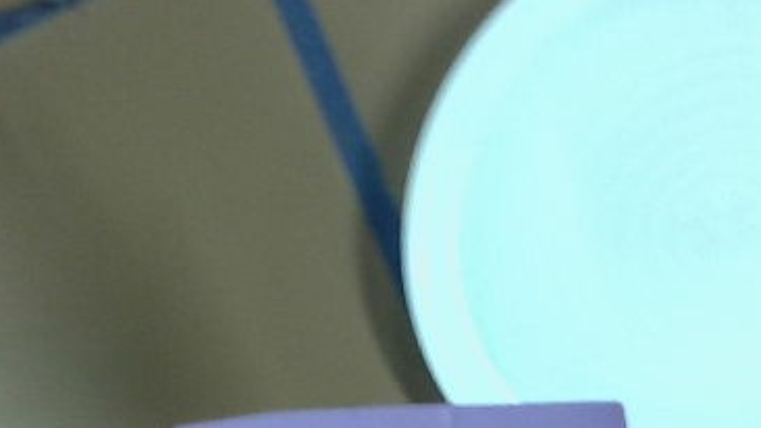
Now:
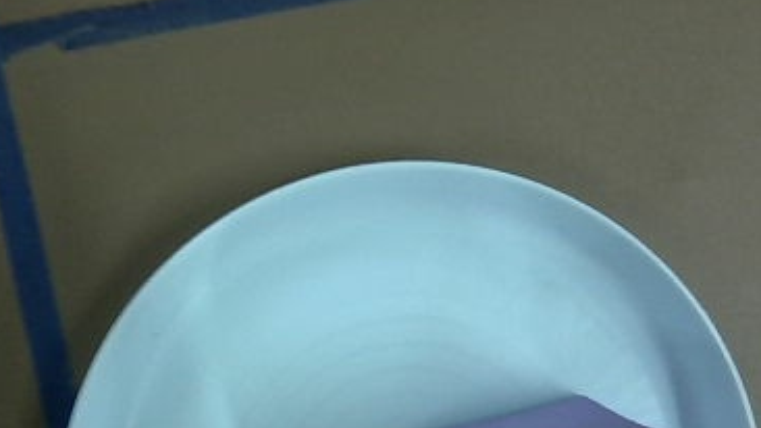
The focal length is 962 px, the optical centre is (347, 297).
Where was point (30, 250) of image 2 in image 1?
[332, 80]
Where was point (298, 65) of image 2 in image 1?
out of view
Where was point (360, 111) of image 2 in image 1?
out of view
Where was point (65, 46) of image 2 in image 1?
out of view
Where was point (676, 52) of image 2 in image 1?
out of view
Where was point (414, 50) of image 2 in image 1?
out of view
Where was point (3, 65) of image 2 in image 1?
out of view
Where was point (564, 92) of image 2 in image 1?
out of view
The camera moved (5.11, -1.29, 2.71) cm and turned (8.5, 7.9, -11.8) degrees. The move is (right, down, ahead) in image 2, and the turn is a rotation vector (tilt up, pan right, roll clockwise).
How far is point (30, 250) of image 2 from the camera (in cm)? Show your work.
In image 1: (332, 80)
Lens distortion: small
Corrected for the turn = (332, 80) rotated by (-8.5, -7.9, 11.8) degrees = (231, 212)
Disparity in x = 231 - 30 = 201 px
Pixels from centre = 231 - 347 = -116 px
Depth = (focal length * move right - pixels from centre * move ahead) / disparity = (962 * 5.11 - (-116) * 2.71) / 201 = (4915.82 - (-314.36)) / 201 = 5230.18 / 201 = 26.0 cm
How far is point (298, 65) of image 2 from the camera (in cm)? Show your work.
In image 1: out of view, so can't triangulate
Depth: about 26.3 cm
